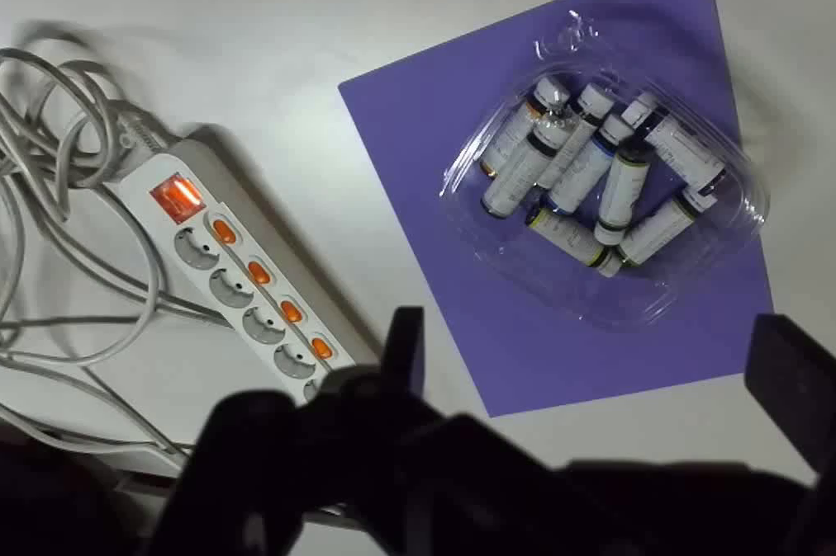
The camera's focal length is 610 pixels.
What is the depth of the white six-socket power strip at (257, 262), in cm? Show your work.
Physical size ≈ 8.4 cm
Edges: (209, 302), (284, 241)
Apparent size = √((284 - 209)² + (302 - 241)²) = 97 px
Depth = focal length × physical size / apparent size = 610 × 8.4 / 97 = 52.8 cm
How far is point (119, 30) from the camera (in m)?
0.454
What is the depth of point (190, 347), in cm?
60.3
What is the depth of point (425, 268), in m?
0.512
